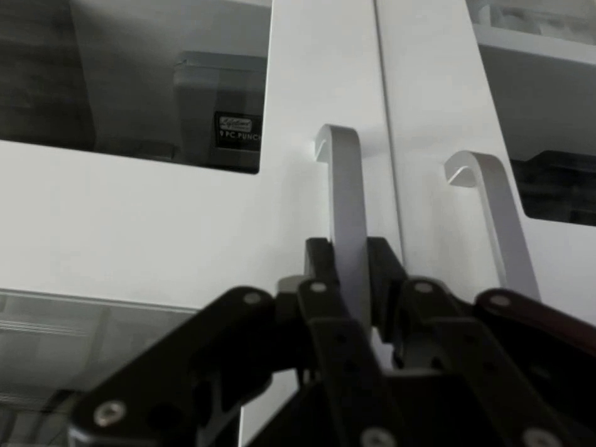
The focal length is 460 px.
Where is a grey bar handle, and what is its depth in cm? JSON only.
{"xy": [338, 147], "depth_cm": 19.5}
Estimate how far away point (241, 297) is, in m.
0.12
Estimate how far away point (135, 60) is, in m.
0.41
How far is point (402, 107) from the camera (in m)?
0.25
